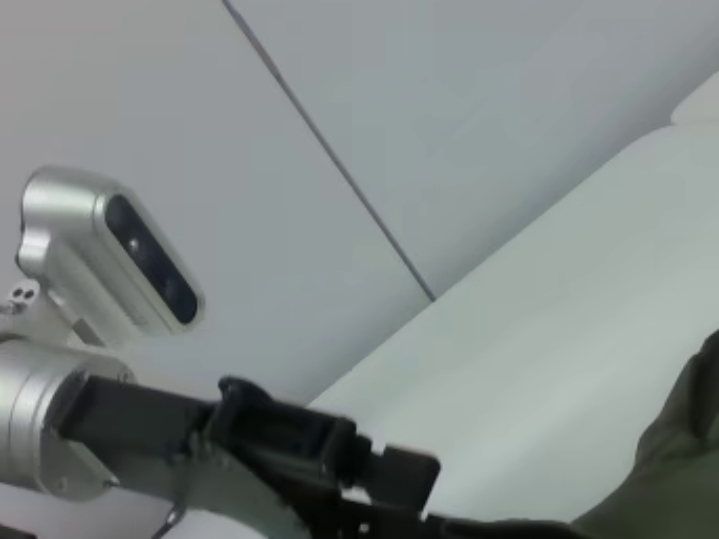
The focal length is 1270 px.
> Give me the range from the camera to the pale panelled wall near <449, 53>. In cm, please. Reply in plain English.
The estimated depth of the pale panelled wall near <449, 53> from the camera is 86.7 centimetres.
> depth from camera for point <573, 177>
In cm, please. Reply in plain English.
In this image, the depth of point <573, 177> is roughly 90.2 centimetres.
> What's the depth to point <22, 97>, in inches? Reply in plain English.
Point <22, 97> is at a depth of 30.8 inches.
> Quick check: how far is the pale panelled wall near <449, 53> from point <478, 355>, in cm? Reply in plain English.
In the real scene, the pale panelled wall near <449, 53> and point <478, 355> are separated by 24.6 centimetres, point to point.
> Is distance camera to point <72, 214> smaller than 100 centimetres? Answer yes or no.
Yes.
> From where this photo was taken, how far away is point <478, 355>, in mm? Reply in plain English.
In camera coordinates, point <478, 355> has a depth of 717 millimetres.
